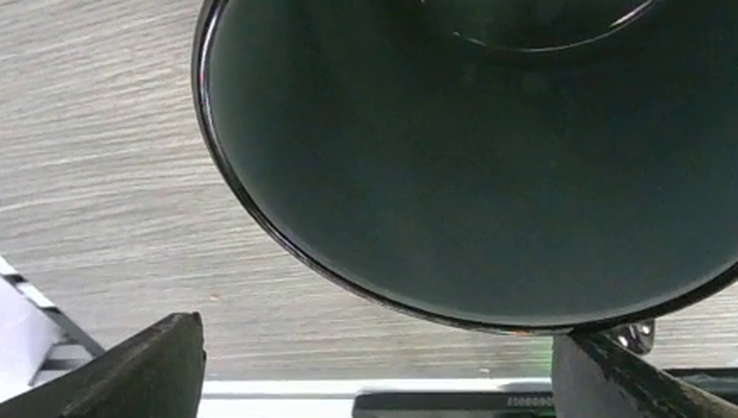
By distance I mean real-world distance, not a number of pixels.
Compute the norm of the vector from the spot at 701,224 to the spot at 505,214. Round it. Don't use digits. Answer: Four centimetres.
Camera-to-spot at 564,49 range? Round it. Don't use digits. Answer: Eighteen centimetres.
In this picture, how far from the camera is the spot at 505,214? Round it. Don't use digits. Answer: Fifteen centimetres.
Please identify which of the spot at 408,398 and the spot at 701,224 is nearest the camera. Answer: The spot at 701,224.
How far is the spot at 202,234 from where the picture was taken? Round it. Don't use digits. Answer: Thirty centimetres.
